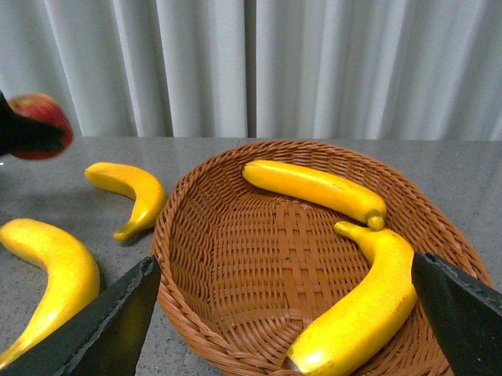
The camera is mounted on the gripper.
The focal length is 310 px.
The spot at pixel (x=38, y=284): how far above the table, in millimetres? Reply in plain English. It's 0mm up.
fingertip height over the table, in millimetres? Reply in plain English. The drop is 154mm.
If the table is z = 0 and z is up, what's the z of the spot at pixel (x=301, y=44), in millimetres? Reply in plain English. Its height is 171mm.
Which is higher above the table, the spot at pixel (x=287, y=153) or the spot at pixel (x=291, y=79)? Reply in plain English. The spot at pixel (x=291, y=79) is higher.
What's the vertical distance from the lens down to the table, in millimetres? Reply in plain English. It's 224mm up.
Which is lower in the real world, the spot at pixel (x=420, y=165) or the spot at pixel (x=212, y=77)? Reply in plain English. The spot at pixel (x=420, y=165) is lower.
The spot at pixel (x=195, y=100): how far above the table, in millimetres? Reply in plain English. Its height is 68mm.
